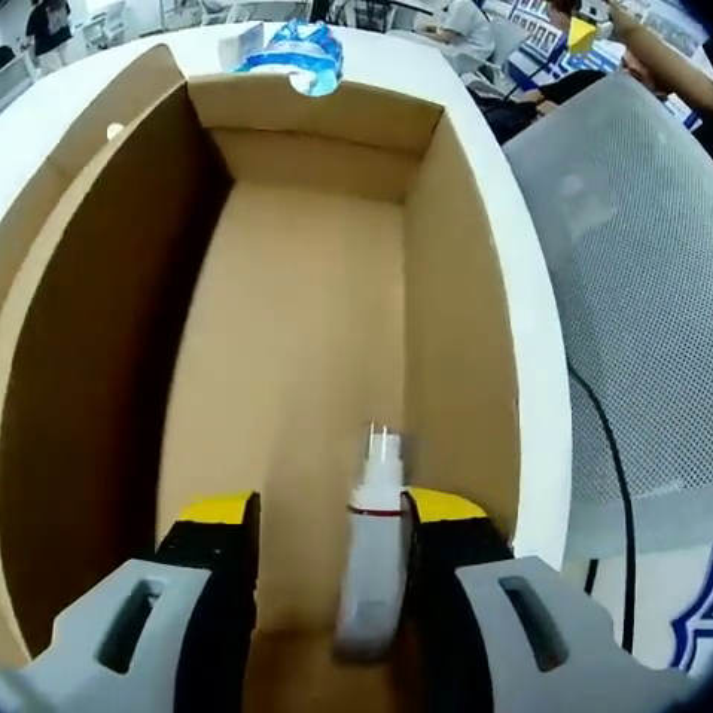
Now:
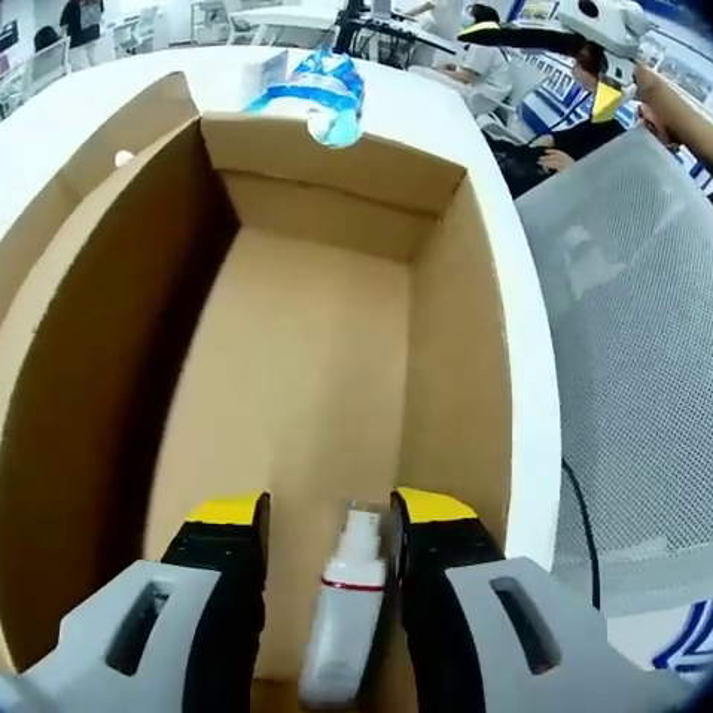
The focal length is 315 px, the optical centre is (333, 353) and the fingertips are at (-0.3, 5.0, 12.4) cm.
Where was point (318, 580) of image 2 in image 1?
[346, 509]
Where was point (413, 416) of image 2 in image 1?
[414, 354]
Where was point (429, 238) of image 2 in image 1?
[416, 178]
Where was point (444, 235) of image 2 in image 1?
[430, 171]
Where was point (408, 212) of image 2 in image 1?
[394, 153]
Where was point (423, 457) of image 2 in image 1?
[429, 409]
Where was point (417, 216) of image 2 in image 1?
[402, 157]
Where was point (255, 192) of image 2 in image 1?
[245, 147]
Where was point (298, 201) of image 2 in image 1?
[288, 151]
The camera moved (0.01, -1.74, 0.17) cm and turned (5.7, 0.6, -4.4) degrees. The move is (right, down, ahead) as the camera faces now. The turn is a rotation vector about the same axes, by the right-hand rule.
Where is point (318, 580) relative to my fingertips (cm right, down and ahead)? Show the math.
Same point in image 1: (346, 509)
Lens distortion: too large to triangulate
Depth ≈ 12.8 cm
Right of the camera ≈ -0.7 cm
Down from the camera ≈ 11.4 cm
From the fingertips = (right, down, depth) - fingertips = (-0.7, 11.4, 12.8) - (-0.3, 5.0, 12.4) = (-0.4, 6.4, 0.4) cm
Between the fingers? no
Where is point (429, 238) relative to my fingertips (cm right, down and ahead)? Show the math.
Same point in image 1: (416, 178)
Lens distortion: too large to triangulate
Depth ≈ 18.5 cm
Right of the camera ≈ 6.2 cm
Down from the camera ≈ -7.3 cm
From the fingertips = (right, down, depth) - fingertips = (6.2, -7.3, 18.5) - (-0.3, 5.0, 12.4) = (6.5, -12.3, 6.1) cm
Between the fingers? no
